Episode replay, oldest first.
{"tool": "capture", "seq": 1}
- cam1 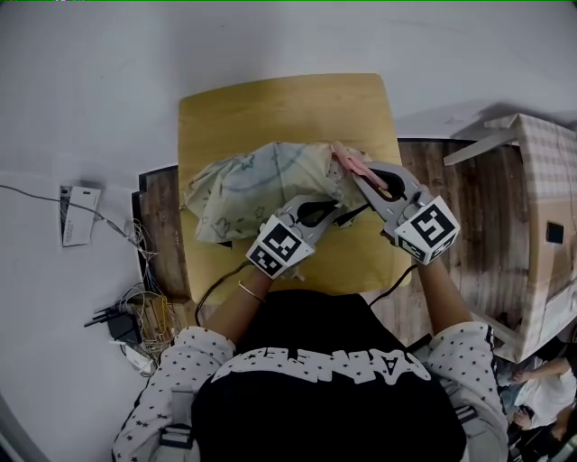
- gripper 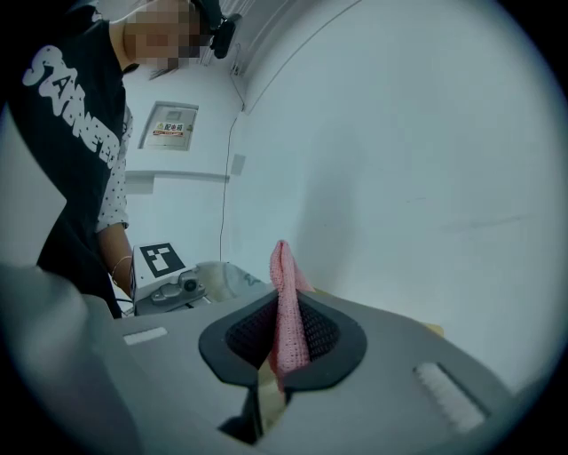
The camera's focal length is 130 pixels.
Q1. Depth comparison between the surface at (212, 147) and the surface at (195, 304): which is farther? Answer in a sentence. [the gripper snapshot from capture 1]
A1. The more distant is the surface at (212, 147).

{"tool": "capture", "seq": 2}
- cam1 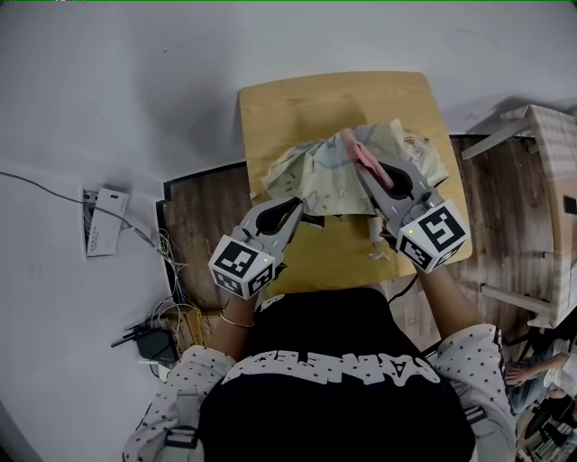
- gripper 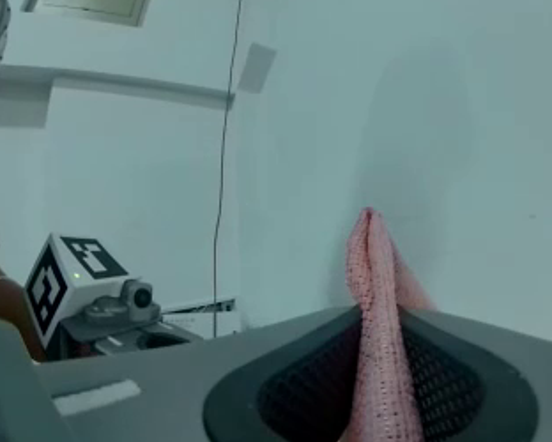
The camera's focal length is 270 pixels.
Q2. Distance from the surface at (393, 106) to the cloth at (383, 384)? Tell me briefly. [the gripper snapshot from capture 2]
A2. Best guess: 0.522 metres.

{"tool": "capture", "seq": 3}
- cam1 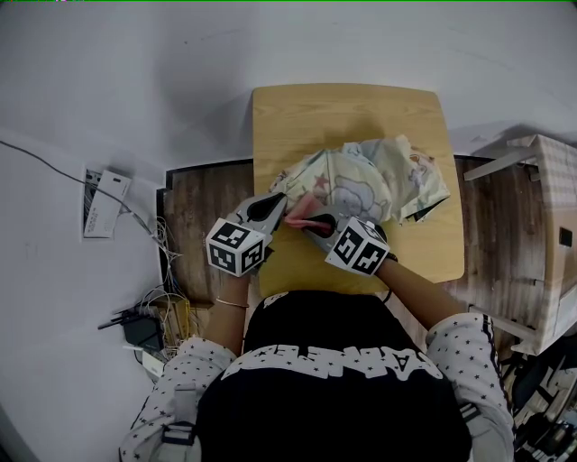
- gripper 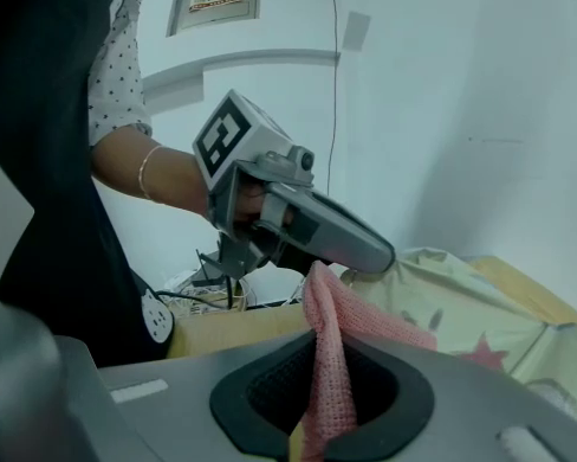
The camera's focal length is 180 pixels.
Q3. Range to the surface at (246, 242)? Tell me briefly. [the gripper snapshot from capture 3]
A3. Roughly 0.160 metres.

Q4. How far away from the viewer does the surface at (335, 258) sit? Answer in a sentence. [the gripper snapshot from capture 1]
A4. I'd estimate 0.432 metres.

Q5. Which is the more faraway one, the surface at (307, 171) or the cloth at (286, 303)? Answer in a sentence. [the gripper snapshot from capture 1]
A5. I'd go with the surface at (307, 171).

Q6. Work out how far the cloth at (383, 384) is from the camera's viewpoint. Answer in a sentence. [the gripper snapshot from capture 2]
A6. The camera is 0.077 metres from the cloth at (383, 384).

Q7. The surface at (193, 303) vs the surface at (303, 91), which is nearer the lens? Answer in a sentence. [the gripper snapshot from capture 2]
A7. The surface at (303, 91) is closer to the camera.

